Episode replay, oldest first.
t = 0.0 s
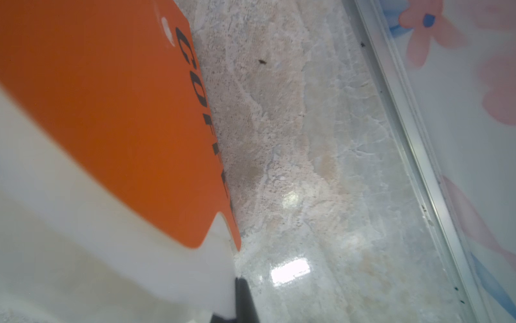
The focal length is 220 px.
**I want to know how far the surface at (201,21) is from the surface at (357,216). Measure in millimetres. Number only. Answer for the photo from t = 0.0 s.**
155

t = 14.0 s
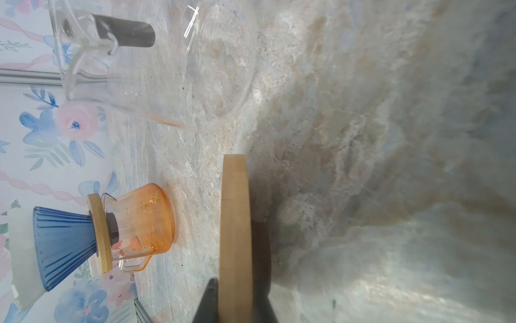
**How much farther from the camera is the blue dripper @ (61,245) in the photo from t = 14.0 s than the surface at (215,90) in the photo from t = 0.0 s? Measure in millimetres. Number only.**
81

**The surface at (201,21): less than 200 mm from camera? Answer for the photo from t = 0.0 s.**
yes

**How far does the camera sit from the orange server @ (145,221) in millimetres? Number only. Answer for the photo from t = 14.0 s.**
285

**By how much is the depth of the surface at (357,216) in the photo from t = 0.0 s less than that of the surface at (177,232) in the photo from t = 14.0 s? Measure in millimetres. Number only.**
156

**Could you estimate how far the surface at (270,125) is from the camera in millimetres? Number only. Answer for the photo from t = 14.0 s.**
152

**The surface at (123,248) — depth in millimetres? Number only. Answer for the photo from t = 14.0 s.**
266

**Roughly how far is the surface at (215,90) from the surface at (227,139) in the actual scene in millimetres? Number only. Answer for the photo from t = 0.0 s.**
30

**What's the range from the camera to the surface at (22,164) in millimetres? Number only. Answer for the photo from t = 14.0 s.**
567

